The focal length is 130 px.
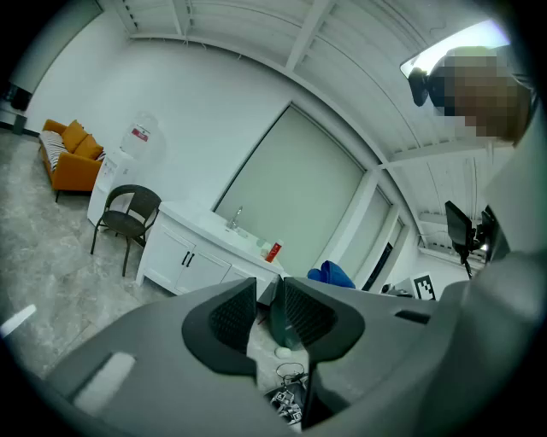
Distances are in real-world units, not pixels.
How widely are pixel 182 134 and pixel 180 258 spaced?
4.224 feet

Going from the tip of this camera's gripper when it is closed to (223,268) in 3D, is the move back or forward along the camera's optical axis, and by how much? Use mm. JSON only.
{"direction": "forward", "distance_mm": 773}

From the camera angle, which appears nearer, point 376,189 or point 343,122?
point 343,122

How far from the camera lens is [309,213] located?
1701mm

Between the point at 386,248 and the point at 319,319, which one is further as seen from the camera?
the point at 386,248

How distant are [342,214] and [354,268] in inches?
42.95

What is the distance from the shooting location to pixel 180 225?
30.65 inches

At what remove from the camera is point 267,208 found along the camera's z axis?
154.8cm

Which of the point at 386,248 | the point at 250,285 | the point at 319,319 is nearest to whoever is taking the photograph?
the point at 319,319

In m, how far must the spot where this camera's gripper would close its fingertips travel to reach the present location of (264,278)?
0.96

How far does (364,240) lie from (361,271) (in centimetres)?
61.9

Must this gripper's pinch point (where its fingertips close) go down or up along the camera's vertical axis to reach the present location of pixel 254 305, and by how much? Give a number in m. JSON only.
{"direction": "down", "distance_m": 0.026}

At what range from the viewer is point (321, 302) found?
0.07 metres

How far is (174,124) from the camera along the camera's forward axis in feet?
3.50

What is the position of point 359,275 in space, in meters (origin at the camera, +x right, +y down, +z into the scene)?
(1.643, 1.126, 2.030)

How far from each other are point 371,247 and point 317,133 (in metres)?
2.26

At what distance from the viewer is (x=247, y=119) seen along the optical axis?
1252 millimetres

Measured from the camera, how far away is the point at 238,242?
39.54 inches

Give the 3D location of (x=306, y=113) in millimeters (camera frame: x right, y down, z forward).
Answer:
(491, -1464, 1532)

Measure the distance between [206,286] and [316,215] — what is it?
1525 mm

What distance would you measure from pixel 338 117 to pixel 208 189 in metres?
1.99

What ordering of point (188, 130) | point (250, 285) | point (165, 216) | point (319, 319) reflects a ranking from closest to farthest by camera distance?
point (319, 319) → point (250, 285) → point (165, 216) → point (188, 130)

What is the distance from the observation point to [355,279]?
2047mm

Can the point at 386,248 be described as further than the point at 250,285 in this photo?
Yes

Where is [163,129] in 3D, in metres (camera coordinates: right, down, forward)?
(-1.236, -0.989, 1.040)

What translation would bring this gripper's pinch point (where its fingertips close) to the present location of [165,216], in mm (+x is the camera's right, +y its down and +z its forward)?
(-746, -49, 633)

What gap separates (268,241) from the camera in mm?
1592
